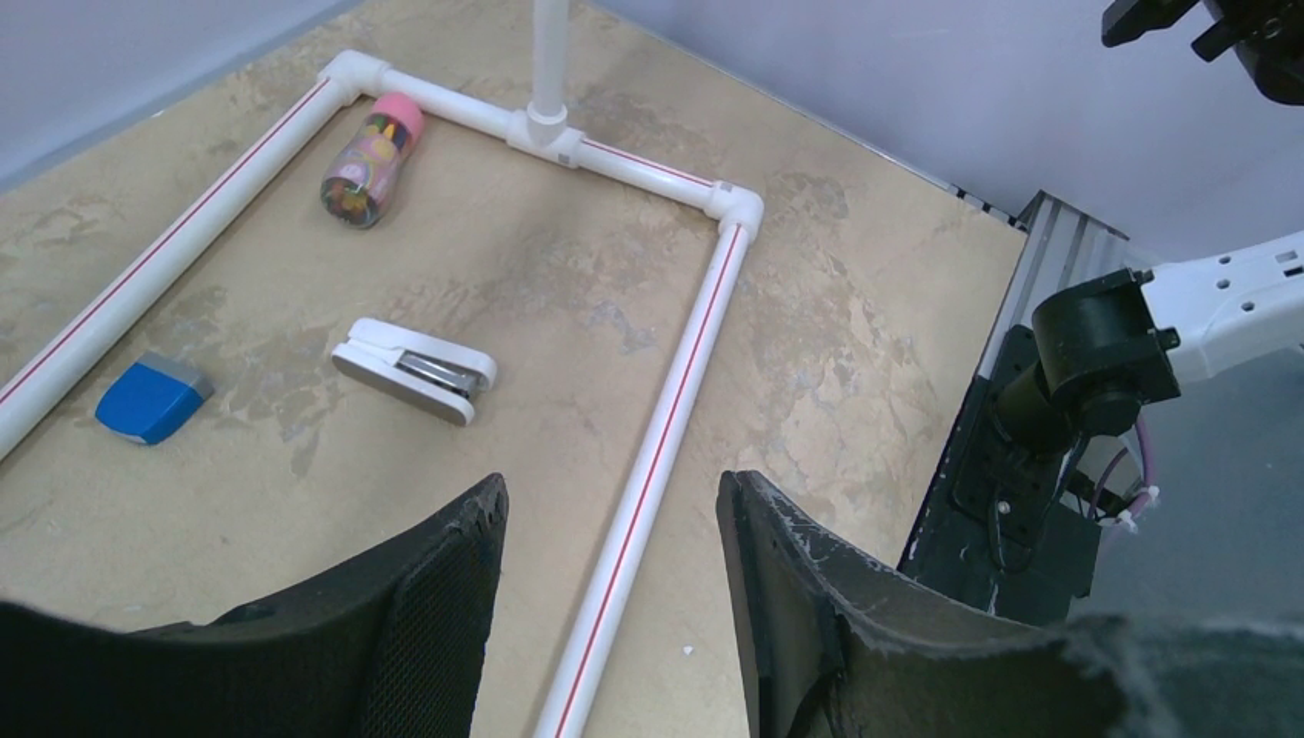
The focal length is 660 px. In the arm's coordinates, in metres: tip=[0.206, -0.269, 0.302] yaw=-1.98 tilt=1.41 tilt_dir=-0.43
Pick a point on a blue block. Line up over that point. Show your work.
Blue block: pixel (148, 400)
Where the gripper would land: (577, 681)
Gap right in the picture ≈ -0.277 m
Gap up in the picture ≈ 0.149 m
Picture right, in the arm's axes = (cos(yaw), sin(yaw)) = (cos(-1.98), sin(-1.98)) = (-0.398, -0.917)
Picture up, in the arm's axes = (-sin(yaw), cos(yaw)) = (0.917, -0.398)
Move = gap right × picture right + gap up × picture up = -0.277 × (-0.398, -0.917) + 0.149 × (0.917, -0.398) = (0.247, 0.195) m
Goal = tip + move = (0.206, -0.269) + (0.247, 0.195) = (0.453, -0.074) m
Distance to move = √(0.247² + 0.195²) = 0.315 m
Lined up before moving (within 0.02 m)? 0.315 ≥ 0.02, so no
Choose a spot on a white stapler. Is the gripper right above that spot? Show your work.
White stapler: pixel (415, 371)
Where the gripper would land: (577, 681)
Gap right in the picture ≈ -0.121 m
Gap up in the picture ≈ 0.183 m
Picture right, in the arm's axes = (cos(yaw), sin(yaw)) = (cos(-1.98), sin(-1.98)) = (-0.398, -0.917)
Picture up, in the arm's axes = (-sin(yaw), cos(yaw)) = (0.917, -0.398)
Move = gap right × picture right + gap up × picture up = -0.121 × (-0.398, -0.917) + 0.183 × (0.917, -0.398) = (0.216, 0.038) m
Goal = tip + move = (0.206, -0.269) + (0.216, 0.038) = (0.422, -0.231) m
Distance to move = √(0.216² + 0.038²) = 0.219 m
Lined up (within 0.02 m)? 0.219 ≥ 0.02, so no
